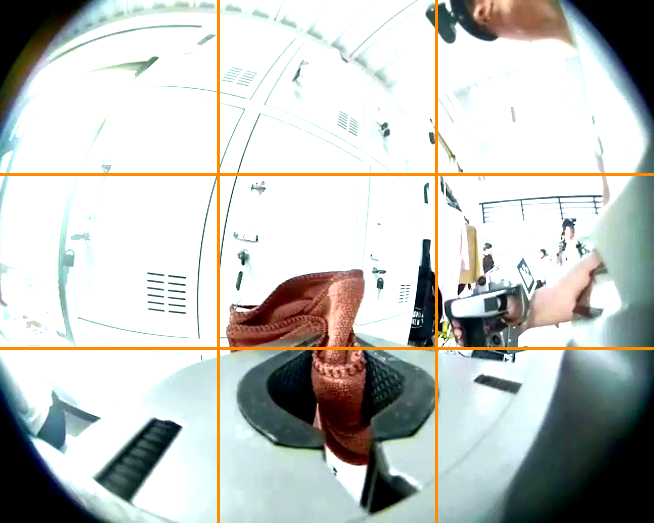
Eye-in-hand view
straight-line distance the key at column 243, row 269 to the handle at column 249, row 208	10.1 centimetres
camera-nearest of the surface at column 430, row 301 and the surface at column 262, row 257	the surface at column 262, row 257
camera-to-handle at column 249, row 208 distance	23.3 centimetres
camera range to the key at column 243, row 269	23.4 centimetres
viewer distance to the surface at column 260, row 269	24.8 centimetres
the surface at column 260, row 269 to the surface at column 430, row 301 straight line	100.6 centimetres
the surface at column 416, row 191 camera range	49.9 centimetres
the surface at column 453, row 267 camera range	99.0 centimetres
